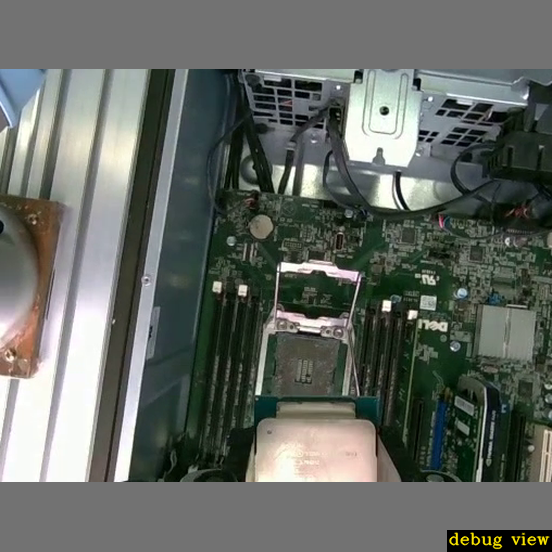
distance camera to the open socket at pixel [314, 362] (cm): 35.1
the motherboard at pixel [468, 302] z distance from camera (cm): 35.0
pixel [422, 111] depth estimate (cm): 30.9
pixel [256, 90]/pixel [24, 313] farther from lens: pixel [24, 313]
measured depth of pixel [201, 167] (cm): 31.2
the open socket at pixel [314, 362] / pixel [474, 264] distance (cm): 15.6
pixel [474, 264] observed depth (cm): 35.2
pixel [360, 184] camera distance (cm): 37.4
